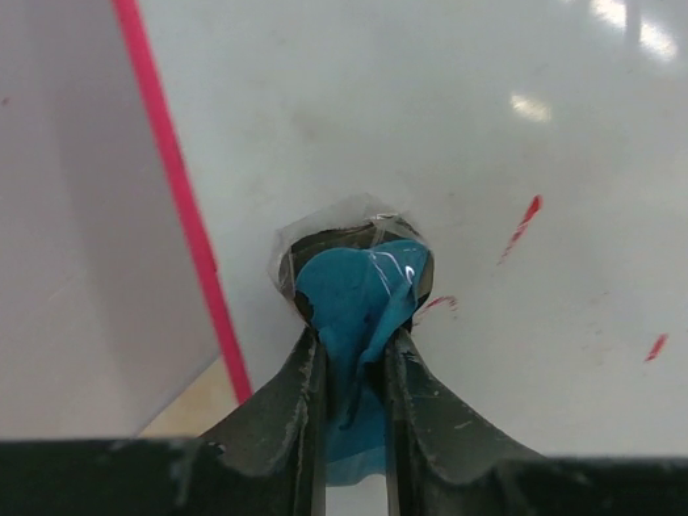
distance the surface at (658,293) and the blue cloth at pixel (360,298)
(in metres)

Approximately 0.087 metres.

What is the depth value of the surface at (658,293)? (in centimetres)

That's 15.3 centimetres.

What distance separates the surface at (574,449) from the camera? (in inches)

It's about 6.6 inches away.

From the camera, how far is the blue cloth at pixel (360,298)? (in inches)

Around 5.0 inches.

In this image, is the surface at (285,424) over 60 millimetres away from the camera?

yes

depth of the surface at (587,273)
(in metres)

It's 0.153 metres away.

